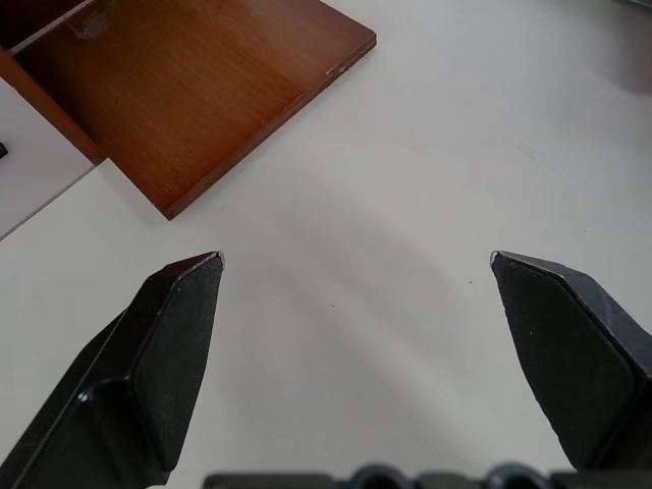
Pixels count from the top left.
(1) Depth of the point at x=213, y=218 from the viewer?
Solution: About 8.4 inches.
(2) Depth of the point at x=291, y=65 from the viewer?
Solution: About 9.5 inches.
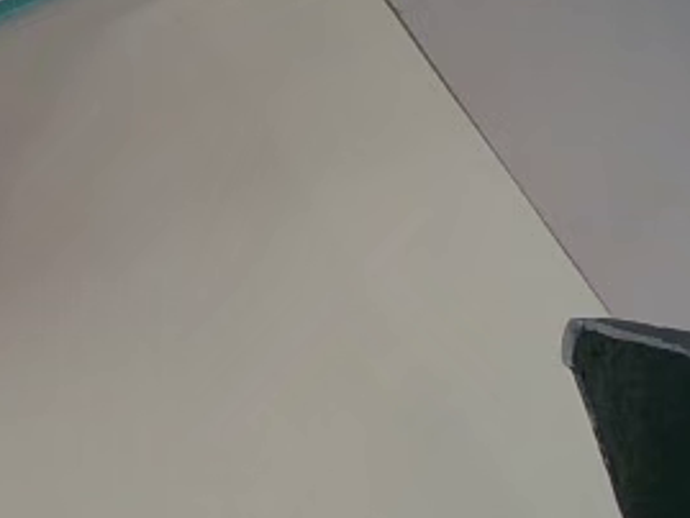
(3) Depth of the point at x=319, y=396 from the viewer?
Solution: About 9.2 inches.
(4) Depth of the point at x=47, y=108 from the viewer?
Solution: About 8.9 inches.
